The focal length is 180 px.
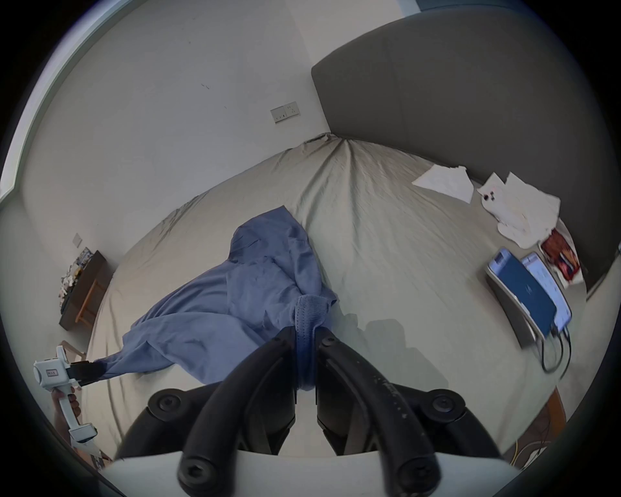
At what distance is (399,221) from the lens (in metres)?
0.352

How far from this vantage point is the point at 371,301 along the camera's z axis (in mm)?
262

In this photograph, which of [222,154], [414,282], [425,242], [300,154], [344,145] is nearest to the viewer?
[414,282]

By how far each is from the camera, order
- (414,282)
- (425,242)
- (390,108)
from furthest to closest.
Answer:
(390,108), (425,242), (414,282)

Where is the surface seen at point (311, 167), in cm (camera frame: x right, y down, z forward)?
(0.4, -34.0, 72.0)

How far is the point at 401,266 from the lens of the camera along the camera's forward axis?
284 mm

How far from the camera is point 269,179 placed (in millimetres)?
781

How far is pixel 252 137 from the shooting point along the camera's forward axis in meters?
1.002

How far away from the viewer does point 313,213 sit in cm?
46.8

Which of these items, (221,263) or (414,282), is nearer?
(414,282)

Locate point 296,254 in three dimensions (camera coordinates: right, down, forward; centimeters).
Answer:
(-2.7, 1.1, 33.8)

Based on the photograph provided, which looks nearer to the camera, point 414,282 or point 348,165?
point 414,282

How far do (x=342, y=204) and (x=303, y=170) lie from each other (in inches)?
14.17

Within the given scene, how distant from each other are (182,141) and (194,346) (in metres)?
1.201

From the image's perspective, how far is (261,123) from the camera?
3.175 ft

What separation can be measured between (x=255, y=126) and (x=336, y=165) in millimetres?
718

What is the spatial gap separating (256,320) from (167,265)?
55.7 centimetres

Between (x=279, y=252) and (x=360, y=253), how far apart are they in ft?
0.527

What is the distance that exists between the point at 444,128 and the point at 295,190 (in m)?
0.513

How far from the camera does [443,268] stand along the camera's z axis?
25.1 centimetres

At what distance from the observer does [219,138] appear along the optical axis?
3.063ft

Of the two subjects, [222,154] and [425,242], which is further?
[222,154]

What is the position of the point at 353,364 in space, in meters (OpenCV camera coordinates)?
(0.018, 0.047, 0.064)
